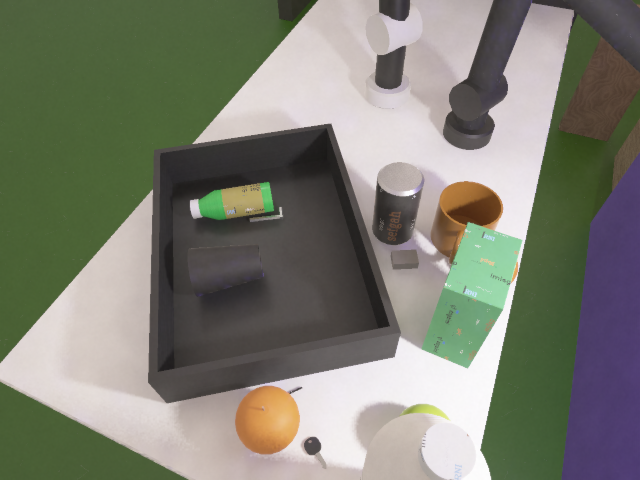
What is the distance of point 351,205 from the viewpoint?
68.4 centimetres

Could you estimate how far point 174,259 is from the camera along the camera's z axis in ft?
2.368

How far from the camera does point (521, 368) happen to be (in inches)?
52.20

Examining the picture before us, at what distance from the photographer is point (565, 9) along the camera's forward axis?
1.152m

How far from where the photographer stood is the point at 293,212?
0.773 m

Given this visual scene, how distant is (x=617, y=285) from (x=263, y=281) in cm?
99.9

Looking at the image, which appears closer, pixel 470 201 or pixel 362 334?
pixel 362 334

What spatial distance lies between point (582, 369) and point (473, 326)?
938mm

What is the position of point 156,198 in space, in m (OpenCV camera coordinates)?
(-0.247, -0.063, 0.703)

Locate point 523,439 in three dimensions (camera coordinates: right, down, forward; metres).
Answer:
(0.530, 0.520, 1.211)

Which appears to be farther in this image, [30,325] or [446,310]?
[30,325]

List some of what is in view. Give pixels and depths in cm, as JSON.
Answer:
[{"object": "can", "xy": [397, 202], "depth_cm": 64.7}, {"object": "bottle", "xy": [234, 202], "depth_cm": 73.4}]

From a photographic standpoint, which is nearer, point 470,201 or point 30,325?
point 470,201

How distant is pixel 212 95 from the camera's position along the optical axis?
2.139 meters

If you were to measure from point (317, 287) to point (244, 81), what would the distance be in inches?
69.18

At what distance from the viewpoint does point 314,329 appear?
2.113 feet

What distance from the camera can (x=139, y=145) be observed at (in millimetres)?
1944

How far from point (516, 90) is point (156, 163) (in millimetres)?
727
